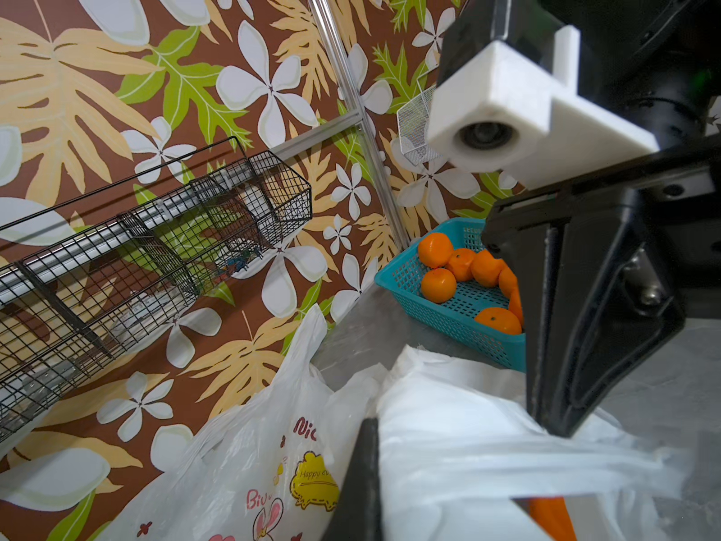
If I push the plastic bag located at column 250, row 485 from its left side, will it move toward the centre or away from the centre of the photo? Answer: Toward the centre.
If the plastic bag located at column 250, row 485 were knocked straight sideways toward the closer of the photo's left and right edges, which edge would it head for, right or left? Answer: Left.
